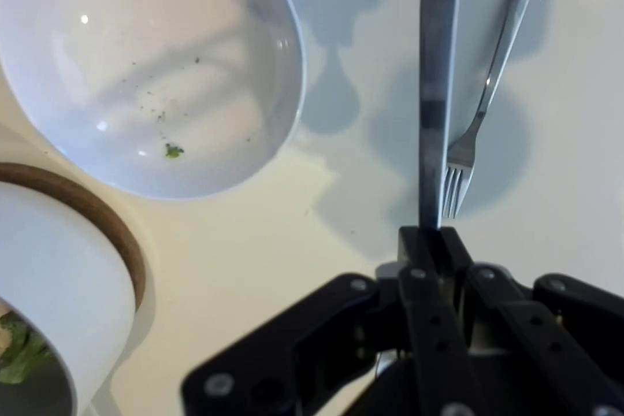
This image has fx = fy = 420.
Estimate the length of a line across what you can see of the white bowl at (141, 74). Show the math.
Physical span ≈ 17.4 cm
Edges: (17, 99), (303, 99)
Apparent span = 303 - 17 = 286 px
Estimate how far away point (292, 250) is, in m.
0.372
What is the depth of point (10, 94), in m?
0.312
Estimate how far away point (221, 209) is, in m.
0.354
